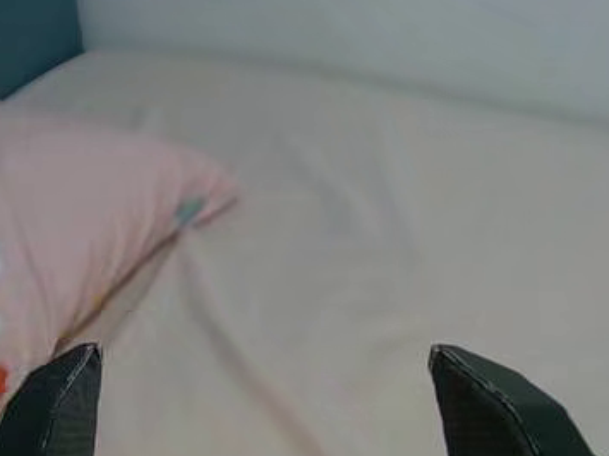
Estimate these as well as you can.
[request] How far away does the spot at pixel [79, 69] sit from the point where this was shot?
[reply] Around 97.2 centimeters.
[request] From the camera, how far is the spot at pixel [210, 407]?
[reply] 50.5 centimeters.
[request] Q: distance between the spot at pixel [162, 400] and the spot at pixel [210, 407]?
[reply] Roughly 3.7 centimeters.
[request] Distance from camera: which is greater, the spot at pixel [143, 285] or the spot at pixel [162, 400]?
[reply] My answer is the spot at pixel [143, 285].
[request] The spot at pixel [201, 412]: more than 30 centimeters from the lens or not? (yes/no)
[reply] Yes
